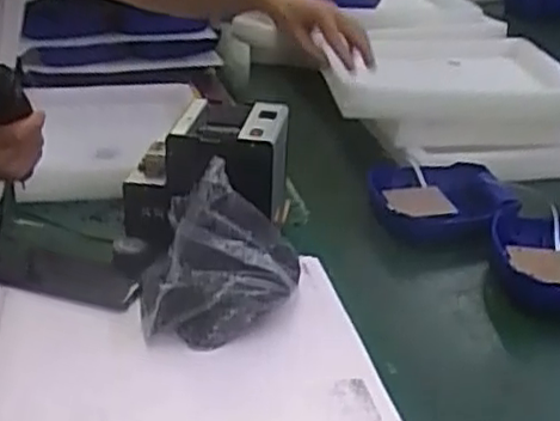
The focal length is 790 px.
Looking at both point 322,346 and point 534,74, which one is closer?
point 322,346

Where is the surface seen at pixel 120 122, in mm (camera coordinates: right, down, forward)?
(-280, -153, 1377)

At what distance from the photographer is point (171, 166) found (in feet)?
3.40

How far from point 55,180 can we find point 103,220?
0.11 metres

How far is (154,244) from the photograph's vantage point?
0.97 meters

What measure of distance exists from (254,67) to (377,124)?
620mm

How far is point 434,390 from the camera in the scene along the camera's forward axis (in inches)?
30.63

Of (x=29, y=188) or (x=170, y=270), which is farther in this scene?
(x=29, y=188)

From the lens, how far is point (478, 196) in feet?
3.49

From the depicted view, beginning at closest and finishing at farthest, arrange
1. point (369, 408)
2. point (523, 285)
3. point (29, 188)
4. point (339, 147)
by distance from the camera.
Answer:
point (369, 408) → point (523, 285) → point (29, 188) → point (339, 147)

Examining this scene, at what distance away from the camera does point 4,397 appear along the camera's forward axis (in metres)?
0.72

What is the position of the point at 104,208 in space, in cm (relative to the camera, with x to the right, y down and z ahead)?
(-23.8, -0.3, 105.8)

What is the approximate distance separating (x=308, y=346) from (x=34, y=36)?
0.86 metres

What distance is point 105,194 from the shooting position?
3.486 ft

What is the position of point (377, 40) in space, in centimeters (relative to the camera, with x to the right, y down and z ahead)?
(17.0, -29.7, 143.0)

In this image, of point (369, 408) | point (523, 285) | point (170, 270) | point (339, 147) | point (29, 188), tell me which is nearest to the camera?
point (369, 408)

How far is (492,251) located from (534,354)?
0.18 metres

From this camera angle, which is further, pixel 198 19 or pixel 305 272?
pixel 198 19

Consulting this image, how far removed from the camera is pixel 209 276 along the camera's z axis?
0.82 meters

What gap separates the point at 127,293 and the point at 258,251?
15.6 centimetres

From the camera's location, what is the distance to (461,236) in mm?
1020

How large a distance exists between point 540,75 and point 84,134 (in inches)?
29.37

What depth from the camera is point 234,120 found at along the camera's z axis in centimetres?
97.8
